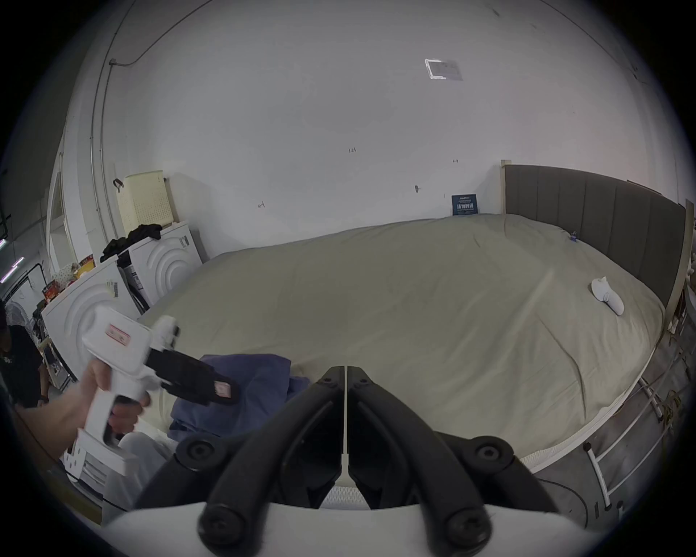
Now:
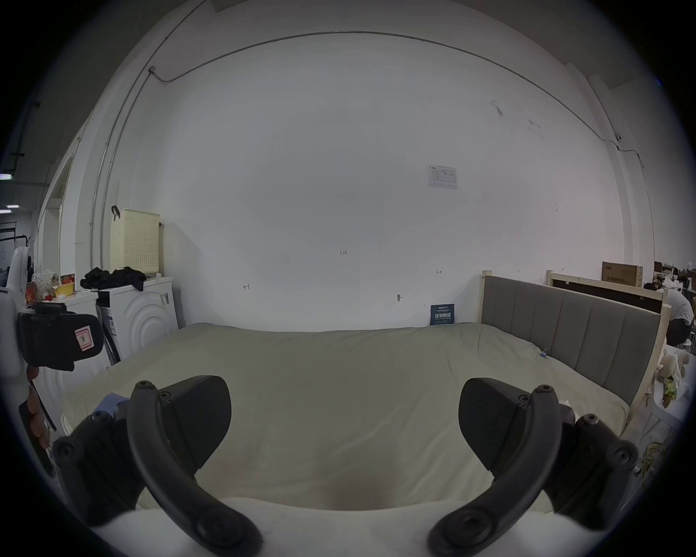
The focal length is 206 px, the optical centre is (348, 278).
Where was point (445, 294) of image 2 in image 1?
[465, 185]
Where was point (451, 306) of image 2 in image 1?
[473, 196]
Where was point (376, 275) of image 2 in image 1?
[390, 167]
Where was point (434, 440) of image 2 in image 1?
[468, 303]
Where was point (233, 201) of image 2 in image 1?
[231, 131]
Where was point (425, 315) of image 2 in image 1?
[447, 206]
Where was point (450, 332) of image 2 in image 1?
[474, 219]
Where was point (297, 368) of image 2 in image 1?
[318, 260]
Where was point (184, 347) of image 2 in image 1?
[209, 275]
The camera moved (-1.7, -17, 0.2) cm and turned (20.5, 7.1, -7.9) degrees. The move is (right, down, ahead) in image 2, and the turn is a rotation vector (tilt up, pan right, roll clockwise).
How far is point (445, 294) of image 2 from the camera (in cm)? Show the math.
In image 1: (465, 185)
Lens distortion: too large to triangulate
Depth ≈ 125.3 cm
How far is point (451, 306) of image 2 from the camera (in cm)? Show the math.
In image 1: (473, 196)
Lens distortion: too large to triangulate
Depth ≈ 126.0 cm
